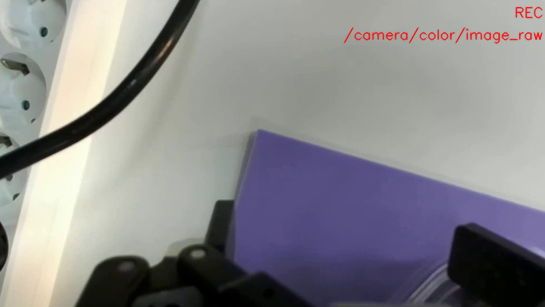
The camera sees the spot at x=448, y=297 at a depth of 0.180 m.
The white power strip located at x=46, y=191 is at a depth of 0.219 m.
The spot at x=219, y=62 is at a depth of 0.229 m.
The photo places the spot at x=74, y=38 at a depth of 0.210 m.
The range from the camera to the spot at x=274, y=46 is 0.223 m.
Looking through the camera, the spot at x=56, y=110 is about 0.211 m away.
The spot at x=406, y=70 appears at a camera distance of 0.210 m.
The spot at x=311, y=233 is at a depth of 0.217 m.
